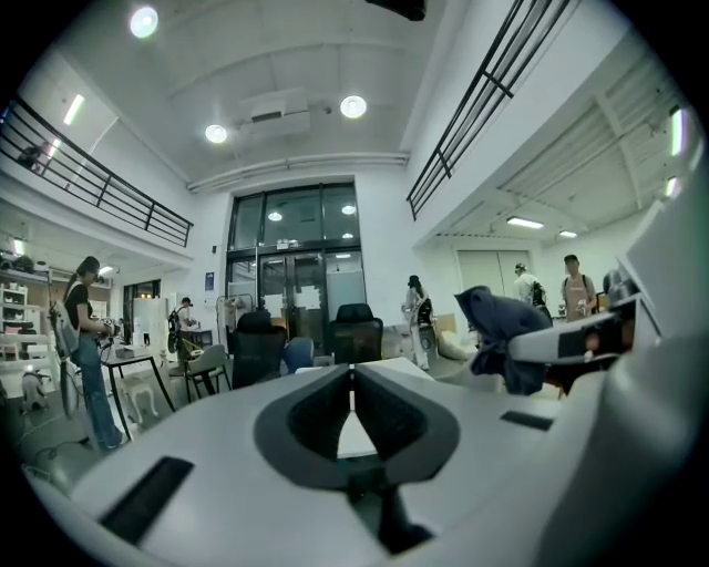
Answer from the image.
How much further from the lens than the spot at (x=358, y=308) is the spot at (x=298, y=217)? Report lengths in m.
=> 2.47 metres.
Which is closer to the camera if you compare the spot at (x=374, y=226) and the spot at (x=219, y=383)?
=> The spot at (x=219, y=383).
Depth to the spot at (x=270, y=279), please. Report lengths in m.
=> 3.77 metres.
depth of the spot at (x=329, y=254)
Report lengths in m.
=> 3.95 metres.
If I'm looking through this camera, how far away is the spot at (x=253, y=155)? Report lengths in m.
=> 3.42 metres.
